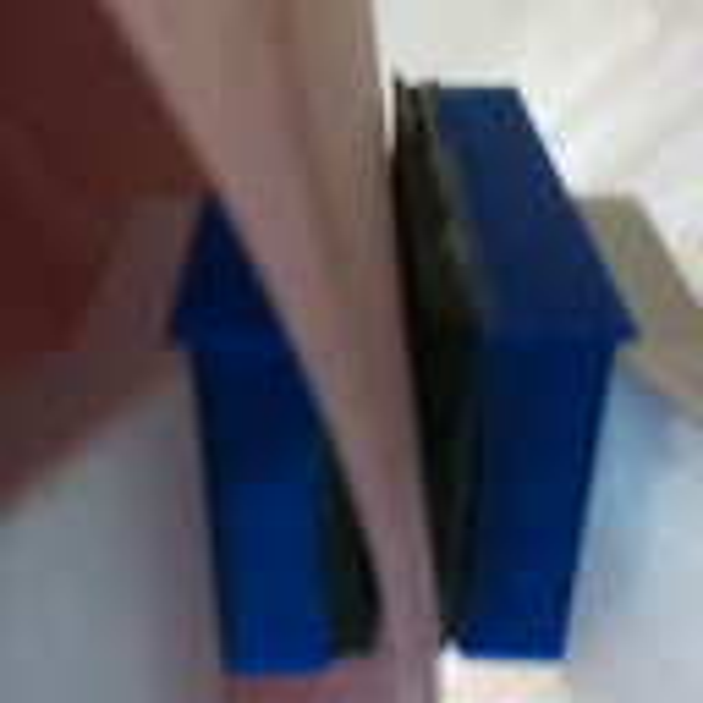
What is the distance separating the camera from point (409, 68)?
306 mm

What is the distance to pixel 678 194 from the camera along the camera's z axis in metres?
0.322

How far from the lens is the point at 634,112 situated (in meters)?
0.308

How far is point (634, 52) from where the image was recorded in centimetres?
29.9

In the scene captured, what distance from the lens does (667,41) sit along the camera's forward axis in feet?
0.974

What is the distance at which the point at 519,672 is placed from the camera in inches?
16.42
